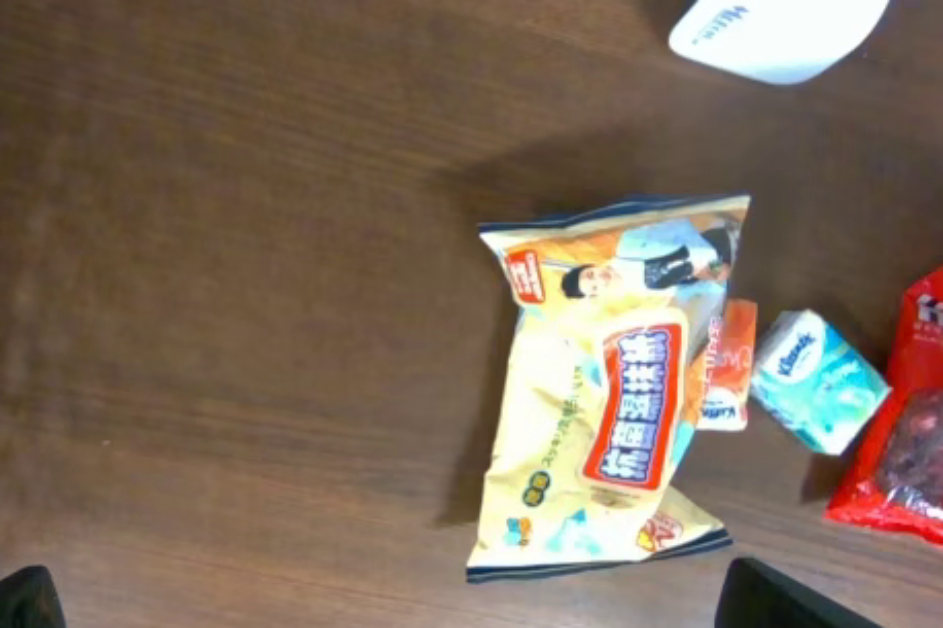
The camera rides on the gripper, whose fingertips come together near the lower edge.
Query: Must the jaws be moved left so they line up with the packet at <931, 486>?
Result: nope
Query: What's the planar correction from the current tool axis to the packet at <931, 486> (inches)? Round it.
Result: right 12 in and down 6 in
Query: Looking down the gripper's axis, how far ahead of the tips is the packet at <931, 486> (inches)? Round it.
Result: around 10 in
